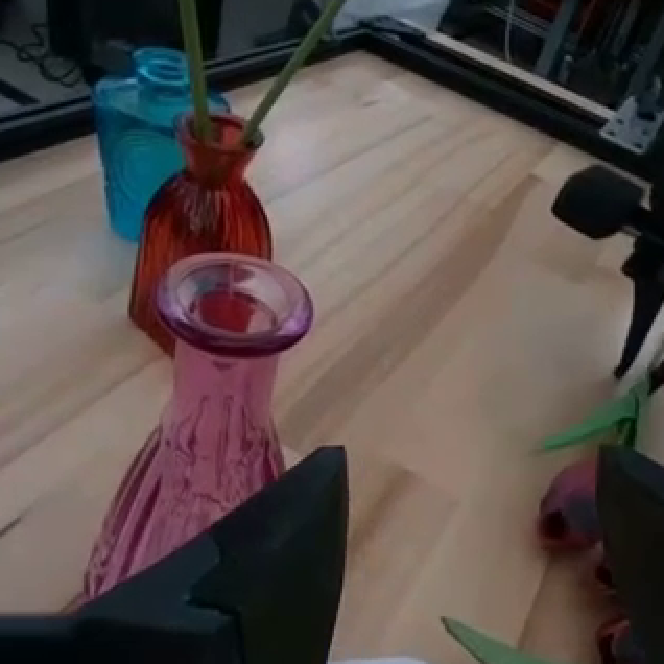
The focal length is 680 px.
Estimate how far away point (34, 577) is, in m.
0.24
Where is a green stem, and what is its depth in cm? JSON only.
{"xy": [297, 61], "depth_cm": 27.7}
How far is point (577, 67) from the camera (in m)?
3.32
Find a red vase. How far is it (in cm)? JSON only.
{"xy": [205, 211], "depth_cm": 29.6}
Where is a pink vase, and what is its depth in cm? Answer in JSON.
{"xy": [232, 301], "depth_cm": 15.4}
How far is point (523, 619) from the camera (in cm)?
28.0
